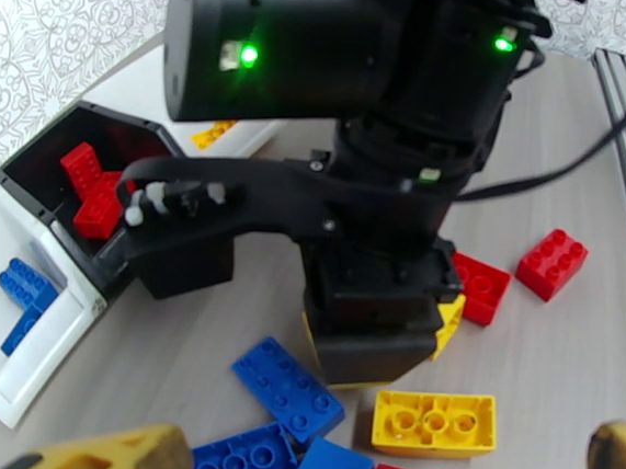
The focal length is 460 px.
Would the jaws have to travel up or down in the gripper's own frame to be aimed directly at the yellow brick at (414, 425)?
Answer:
Down.
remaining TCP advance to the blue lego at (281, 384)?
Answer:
About 11.7 centimeters.
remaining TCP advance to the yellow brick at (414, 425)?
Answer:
About 9.4 centimeters.
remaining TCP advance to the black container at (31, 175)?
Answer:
About 25.0 centimeters.
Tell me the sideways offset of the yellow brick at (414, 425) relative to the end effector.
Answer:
Right: 1.6 centimeters.
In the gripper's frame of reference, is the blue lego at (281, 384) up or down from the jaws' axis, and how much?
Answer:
Down: 9.8 centimeters.
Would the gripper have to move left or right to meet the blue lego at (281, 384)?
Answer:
Left.
